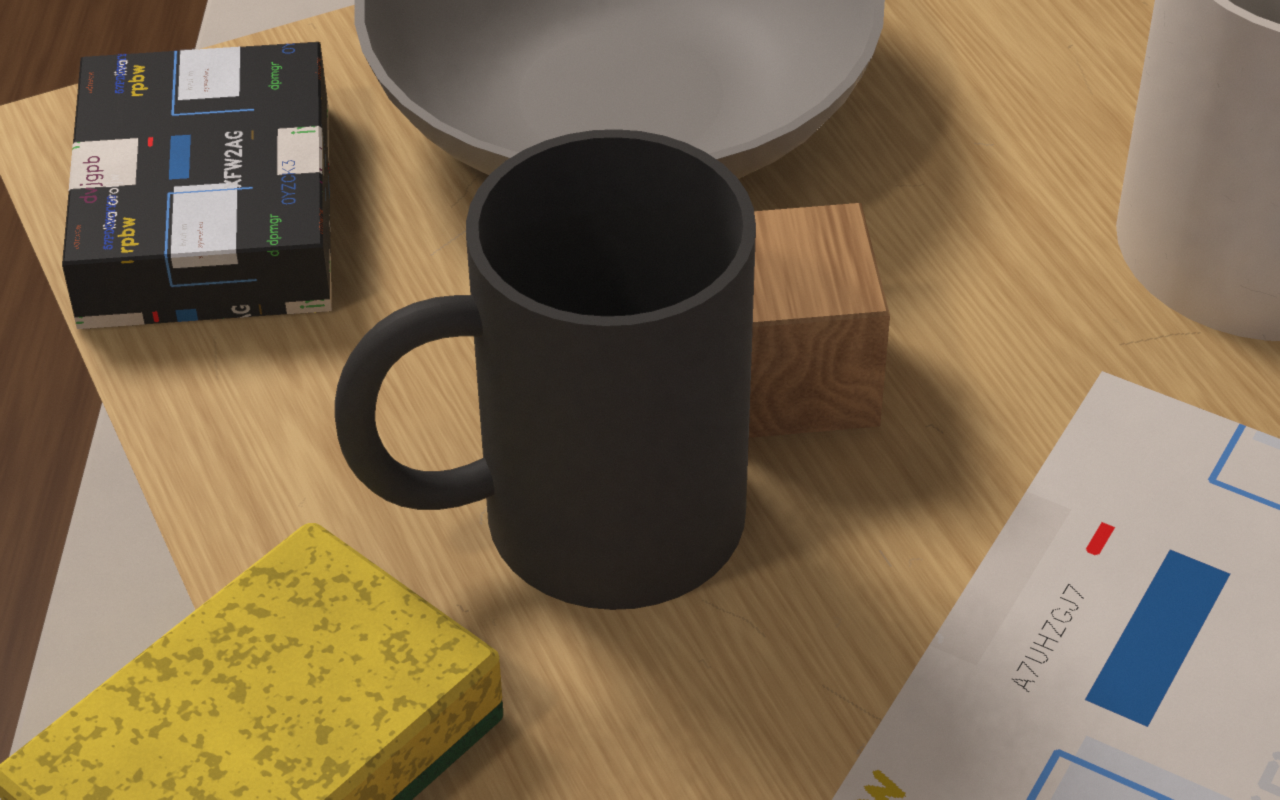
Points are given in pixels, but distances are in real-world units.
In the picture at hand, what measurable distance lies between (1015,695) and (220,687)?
0.19m

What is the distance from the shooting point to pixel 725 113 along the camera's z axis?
2.546 ft

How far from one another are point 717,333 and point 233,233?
0.585 feet

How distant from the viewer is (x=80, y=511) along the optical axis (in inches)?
26.47

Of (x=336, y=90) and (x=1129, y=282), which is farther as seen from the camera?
(x=336, y=90)

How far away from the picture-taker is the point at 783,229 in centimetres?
68.1

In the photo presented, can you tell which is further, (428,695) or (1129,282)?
(1129,282)

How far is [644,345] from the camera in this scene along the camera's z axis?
580mm

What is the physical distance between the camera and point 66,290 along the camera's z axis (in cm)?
73.0

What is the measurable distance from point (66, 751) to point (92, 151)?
21.2 centimetres

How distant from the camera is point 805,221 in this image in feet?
2.24

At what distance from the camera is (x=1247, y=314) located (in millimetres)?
707

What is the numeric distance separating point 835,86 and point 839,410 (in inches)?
4.69

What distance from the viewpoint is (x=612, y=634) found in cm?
64.2

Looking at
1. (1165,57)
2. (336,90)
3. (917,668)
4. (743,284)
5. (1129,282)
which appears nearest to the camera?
(743,284)

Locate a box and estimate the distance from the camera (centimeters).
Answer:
(199, 186), 72.1 centimeters

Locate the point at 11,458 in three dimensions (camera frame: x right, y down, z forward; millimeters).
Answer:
(-390, 36, 1574)

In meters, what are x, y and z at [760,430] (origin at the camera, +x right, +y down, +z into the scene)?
(0.033, 0.008, 0.686)

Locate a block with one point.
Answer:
(816, 323)
